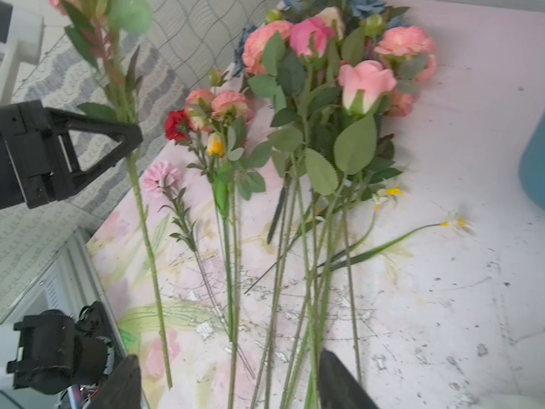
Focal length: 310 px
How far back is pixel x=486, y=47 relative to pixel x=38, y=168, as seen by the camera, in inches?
10.1 inches
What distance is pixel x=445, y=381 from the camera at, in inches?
12.8 inches
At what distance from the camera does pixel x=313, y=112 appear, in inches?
15.3 inches
